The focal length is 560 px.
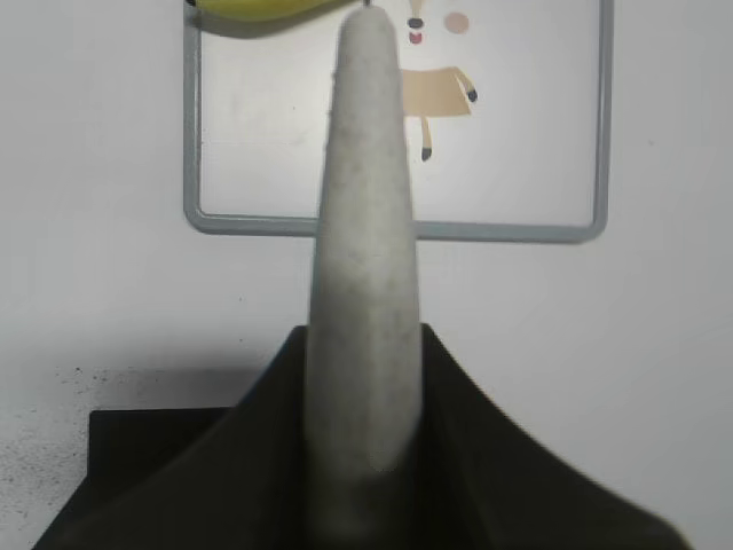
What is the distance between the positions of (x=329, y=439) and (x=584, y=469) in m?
0.28

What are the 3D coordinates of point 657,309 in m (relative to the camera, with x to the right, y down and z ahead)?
(0.164, 0.032, 0.321)

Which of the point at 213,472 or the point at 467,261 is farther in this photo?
the point at 467,261

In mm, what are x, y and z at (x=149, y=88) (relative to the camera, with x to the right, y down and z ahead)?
(-108, -81, 277)

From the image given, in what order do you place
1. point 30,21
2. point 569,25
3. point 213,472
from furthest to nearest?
point 569,25
point 30,21
point 213,472

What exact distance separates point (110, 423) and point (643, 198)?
0.30 m

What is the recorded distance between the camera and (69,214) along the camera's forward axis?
0.28 m

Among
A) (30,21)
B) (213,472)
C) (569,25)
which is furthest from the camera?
(569,25)

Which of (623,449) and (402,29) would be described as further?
(623,449)

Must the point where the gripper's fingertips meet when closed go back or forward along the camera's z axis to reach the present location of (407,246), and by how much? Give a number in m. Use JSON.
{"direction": "back", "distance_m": 0.023}

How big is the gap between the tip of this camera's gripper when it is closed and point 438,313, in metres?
0.19

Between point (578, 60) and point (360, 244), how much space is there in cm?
25.9

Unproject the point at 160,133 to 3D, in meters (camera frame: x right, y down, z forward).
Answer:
(-0.103, -0.060, 0.279)

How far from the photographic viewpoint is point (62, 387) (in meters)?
0.28

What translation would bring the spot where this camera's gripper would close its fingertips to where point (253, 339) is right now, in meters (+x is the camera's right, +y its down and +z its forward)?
(-0.058, 0.019, 0.169)

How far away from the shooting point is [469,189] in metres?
0.30

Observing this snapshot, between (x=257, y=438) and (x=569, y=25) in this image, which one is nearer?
(x=257, y=438)

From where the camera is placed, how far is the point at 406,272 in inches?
3.79

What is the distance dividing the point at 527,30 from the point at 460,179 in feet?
0.28

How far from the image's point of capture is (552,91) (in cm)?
30.2

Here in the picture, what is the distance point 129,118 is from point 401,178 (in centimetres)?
21.9

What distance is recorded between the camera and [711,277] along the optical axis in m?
0.33

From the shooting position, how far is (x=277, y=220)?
0.28 meters

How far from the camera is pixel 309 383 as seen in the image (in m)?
0.09

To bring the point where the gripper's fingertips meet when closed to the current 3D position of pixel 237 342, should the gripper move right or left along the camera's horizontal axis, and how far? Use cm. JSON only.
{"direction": "left", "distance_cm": 6.6}

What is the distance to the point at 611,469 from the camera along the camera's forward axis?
1.052ft

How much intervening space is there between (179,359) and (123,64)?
5.80 inches
